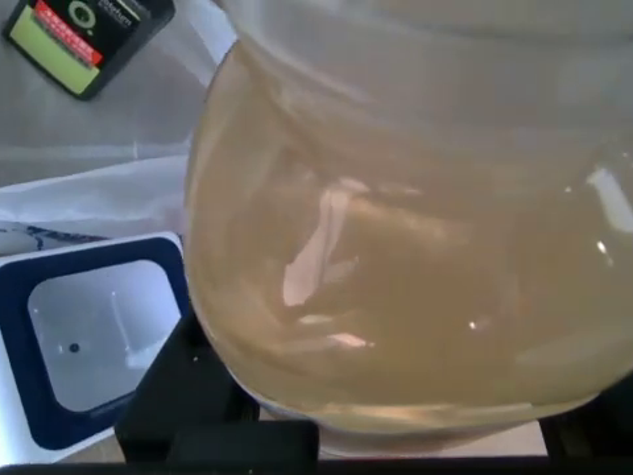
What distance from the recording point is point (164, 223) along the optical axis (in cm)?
26.6

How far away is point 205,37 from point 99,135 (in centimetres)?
10.4

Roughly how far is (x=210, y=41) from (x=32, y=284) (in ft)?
0.690

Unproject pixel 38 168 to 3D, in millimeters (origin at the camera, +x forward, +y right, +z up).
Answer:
(280, -176, 44)

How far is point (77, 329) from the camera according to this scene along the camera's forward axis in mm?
203

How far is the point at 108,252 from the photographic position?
0.226 meters

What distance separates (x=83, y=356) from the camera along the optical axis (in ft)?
0.654

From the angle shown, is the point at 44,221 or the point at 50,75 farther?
the point at 50,75

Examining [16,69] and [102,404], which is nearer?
[102,404]

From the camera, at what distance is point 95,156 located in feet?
0.993

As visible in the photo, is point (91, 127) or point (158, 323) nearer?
point (158, 323)

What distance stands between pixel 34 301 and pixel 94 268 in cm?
2.8

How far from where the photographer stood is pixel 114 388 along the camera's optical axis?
0.664ft

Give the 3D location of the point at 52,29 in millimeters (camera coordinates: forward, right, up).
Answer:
(279, -168, 132)

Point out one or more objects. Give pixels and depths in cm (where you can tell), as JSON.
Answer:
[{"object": "jar", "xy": [438, 226]}, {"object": "scanner", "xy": [82, 329], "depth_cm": 20.3}]

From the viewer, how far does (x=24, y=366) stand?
191 millimetres

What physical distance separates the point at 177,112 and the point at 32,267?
193mm

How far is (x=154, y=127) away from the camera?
33.8cm
